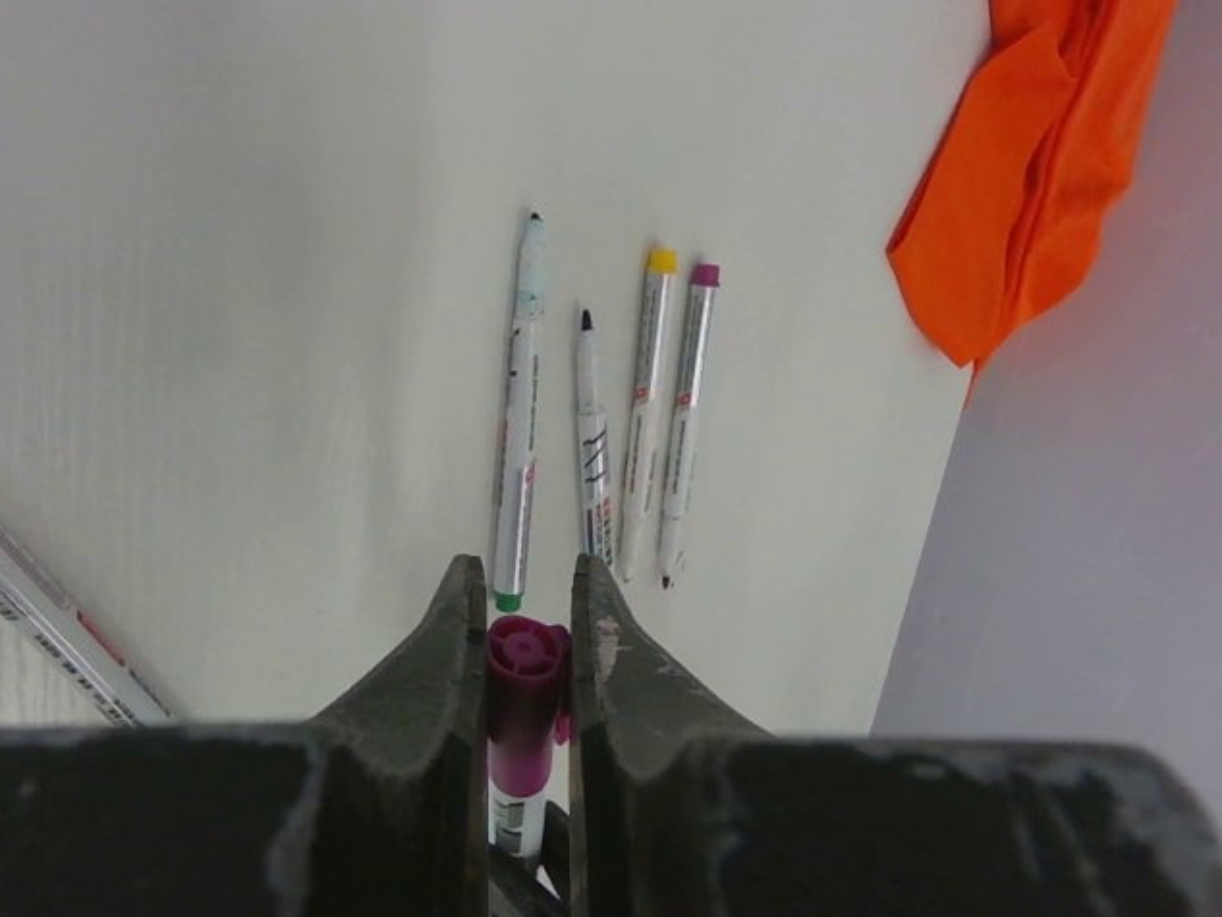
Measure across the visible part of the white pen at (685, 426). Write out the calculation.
True size ~ 13.6 cm
Endpoints: (665, 587), (706, 266)
Apparent size = sqrt((706 - 665)**2 + (587 - 266)**2) = 324 px
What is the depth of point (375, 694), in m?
0.084
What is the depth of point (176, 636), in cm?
21.0
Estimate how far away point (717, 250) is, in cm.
31.9
